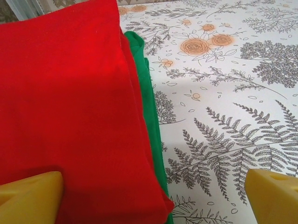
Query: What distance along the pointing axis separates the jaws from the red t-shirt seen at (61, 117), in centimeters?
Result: 2.8 cm in the pointing direction.
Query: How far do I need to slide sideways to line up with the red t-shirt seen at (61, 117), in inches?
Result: Estimate: 2.2 in left.
